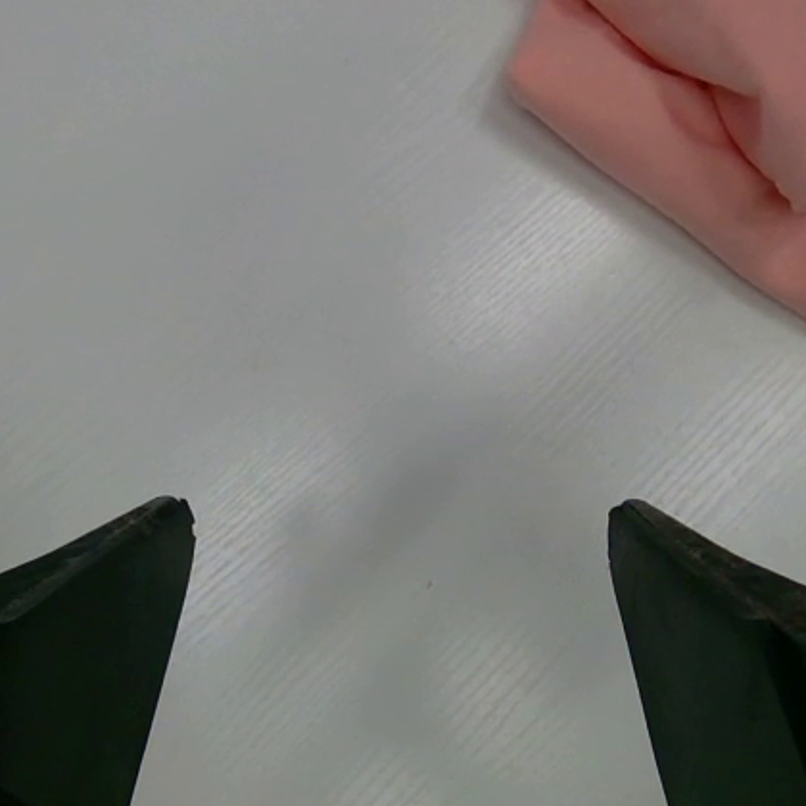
The pink cloth located at (751, 79) closer than 40 centimetres to the fingertips?

yes

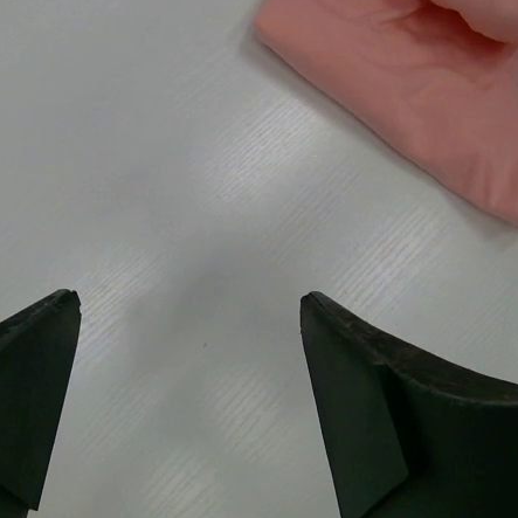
The pink cloth located at (455, 87) closer than 20 centimetres to the fingertips?

no

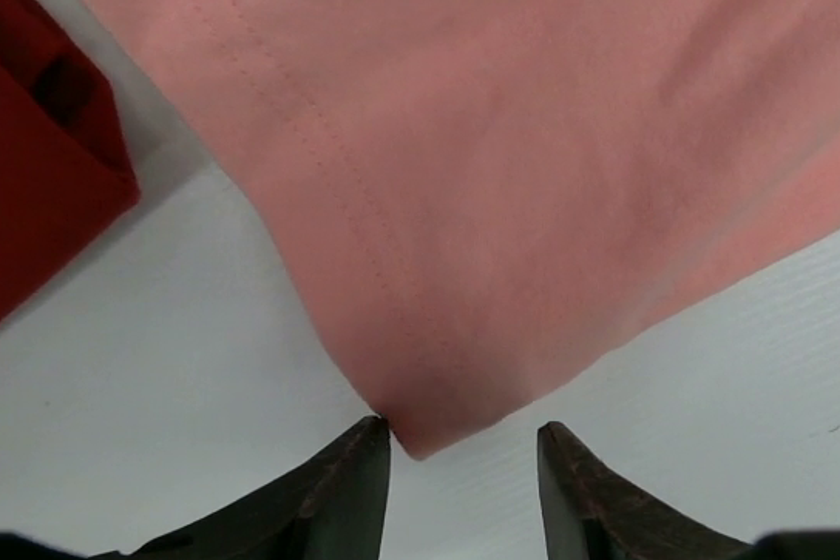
The dark red cloth located at (62, 181) closer than 4.5 centimetres to the fingertips?

no

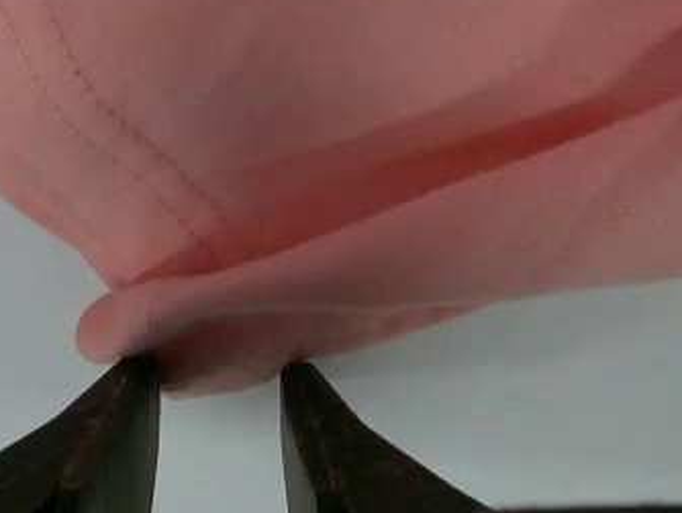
The pink cloth located at (354, 62) closer than 9 centimetres to the fingertips?

yes

